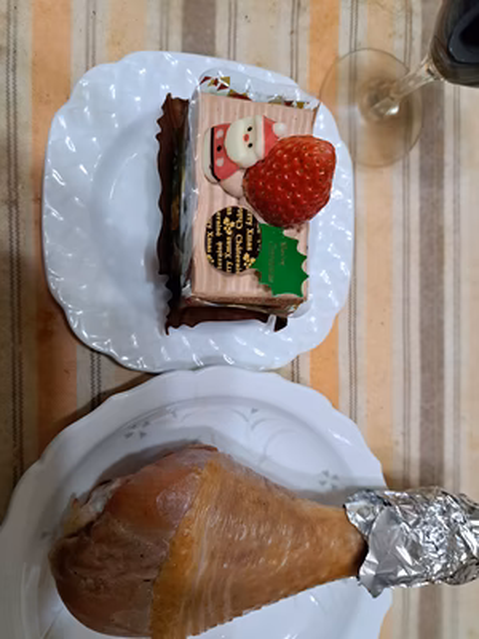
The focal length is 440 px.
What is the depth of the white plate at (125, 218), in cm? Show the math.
Opposite edges: (194, 54), (194, 369)
True size ≈ 17.6 cm
Size in pixels = 369 - 54 = 315 px
Distance = focal length · true size / size in pixels = 440 · 17.6 / 315 = 24.6 cm
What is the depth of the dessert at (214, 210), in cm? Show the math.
Opposite edges: (227, 76), (227, 320)
True size ≈ 11.9 cm
Size in pixels = 320 - 76 = 244 px
Distance = focal length · true size / size in pixels = 440 · 11.9 / 244 = 21.5 cm
